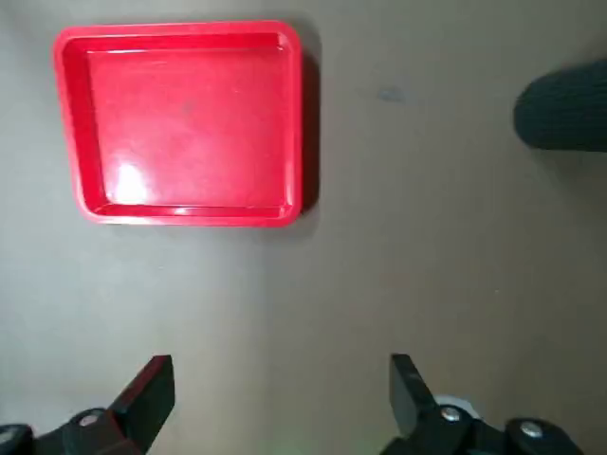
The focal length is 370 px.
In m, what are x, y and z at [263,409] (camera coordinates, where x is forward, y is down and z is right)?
(0.626, 0.310, -0.071)

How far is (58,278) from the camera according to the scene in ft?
1.96

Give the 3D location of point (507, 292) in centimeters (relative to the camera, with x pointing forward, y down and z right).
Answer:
(53.9, 9.4, 30.0)

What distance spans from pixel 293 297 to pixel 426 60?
0.38 m

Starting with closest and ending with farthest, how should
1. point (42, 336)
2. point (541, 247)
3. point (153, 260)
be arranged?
1. point (541, 247)
2. point (153, 260)
3. point (42, 336)

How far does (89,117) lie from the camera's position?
522mm

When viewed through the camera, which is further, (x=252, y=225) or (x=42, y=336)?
(x=42, y=336)

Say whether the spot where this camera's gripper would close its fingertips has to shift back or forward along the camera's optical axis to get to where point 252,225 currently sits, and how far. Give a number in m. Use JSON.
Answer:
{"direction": "forward", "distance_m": 0.360}

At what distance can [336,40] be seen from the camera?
47.6cm

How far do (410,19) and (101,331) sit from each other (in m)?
0.67

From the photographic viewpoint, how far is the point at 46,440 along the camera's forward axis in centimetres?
9.6

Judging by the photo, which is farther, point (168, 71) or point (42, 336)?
point (42, 336)

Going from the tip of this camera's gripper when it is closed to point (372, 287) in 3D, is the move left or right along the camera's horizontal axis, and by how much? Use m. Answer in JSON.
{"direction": "right", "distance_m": 0.110}

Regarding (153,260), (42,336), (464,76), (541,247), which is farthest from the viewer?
(42,336)

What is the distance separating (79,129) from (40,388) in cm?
47.7

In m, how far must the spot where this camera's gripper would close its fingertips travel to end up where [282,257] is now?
0.40

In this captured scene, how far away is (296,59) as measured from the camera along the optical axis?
0.46 meters

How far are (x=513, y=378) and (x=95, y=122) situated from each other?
29.25 inches

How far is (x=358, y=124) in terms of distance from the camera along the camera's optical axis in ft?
1.64

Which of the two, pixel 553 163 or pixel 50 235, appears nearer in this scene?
pixel 553 163

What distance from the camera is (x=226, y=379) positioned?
0.62m

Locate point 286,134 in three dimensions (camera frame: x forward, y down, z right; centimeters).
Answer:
(49.9, -12.9, -2.4)

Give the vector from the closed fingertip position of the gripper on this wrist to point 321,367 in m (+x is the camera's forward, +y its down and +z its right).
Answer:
(0.440, 0.170, 0.036)

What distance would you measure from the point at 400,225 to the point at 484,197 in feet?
0.39

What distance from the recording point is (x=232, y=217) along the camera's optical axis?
0.52m

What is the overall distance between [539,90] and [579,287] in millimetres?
294

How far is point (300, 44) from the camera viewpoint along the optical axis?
453 mm
